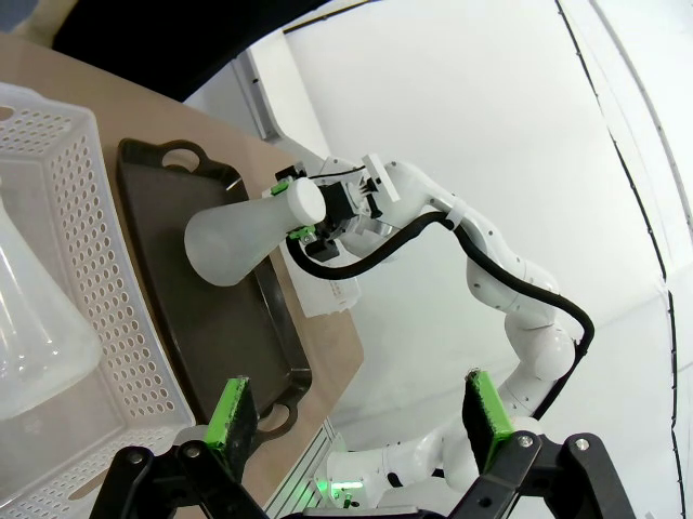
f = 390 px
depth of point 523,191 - 1.47 meters
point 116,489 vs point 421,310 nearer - point 116,489
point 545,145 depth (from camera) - 1.42 meters
